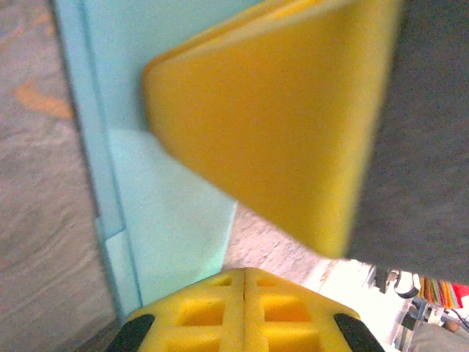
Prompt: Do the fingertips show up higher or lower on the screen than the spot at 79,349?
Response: higher

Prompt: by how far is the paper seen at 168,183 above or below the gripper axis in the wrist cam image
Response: up 0.041 m

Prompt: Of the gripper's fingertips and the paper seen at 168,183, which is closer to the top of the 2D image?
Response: the paper seen at 168,183

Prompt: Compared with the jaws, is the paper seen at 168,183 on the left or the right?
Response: left

